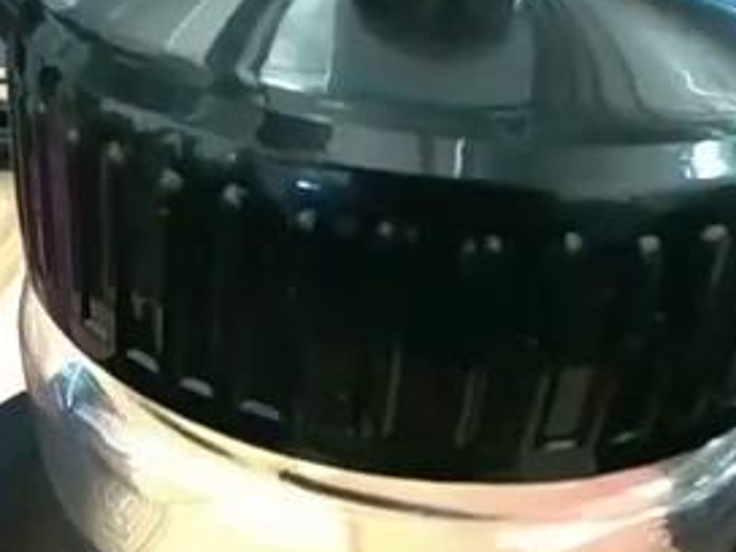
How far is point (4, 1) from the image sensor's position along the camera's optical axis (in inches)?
19.84

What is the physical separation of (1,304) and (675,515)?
41.4 centimetres

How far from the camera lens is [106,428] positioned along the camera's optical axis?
6.8 cm

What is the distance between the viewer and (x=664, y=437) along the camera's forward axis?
0.208 ft

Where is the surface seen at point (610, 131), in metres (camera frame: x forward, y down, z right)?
(0.055, -0.009, 0.015)

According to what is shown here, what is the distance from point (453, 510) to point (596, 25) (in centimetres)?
3.6

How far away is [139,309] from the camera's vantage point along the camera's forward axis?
0.061 meters

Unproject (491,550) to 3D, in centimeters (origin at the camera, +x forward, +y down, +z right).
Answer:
(6.5, 2.0, 0.9)

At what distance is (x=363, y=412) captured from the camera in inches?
2.30

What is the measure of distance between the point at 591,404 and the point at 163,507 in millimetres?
33

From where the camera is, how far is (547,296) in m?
0.055

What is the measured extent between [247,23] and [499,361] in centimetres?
2.8

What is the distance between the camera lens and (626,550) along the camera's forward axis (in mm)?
68

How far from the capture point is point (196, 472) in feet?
0.215

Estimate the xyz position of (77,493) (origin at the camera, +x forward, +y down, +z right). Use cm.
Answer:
(7.3, 1.8, -2.4)

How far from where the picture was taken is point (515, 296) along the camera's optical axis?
0.055 meters
